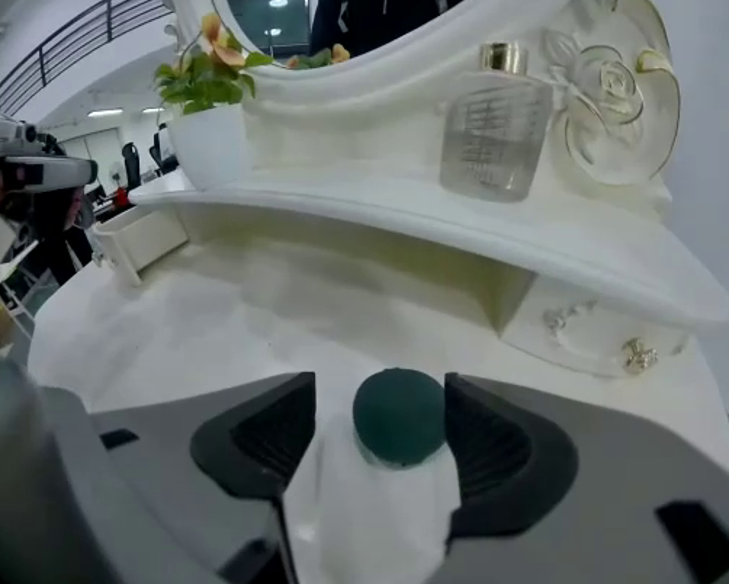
**Question:** Camera distance of the point at (183, 157)?
**Answer:** ~138 mm

**Question:** Which is nearer to the camera, would you say: the point at (455, 196) or the point at (400, 250)?
**Answer:** the point at (455, 196)

**Question:** distance the point at (400, 250) and the point at (254, 311)
**Answer:** ~156 mm

**Question:** Report the depth difference of the point at (254, 311) with respect to the point at (503, 349).
**Answer:** ~43 mm

**Question:** Pick the farther one: the point at (382, 70) or the point at (224, 305).
**Answer:** the point at (224, 305)

**Question:** Please give distance of the point at (183, 157) from the point at (455, 196).
**Answer:** ~219 mm

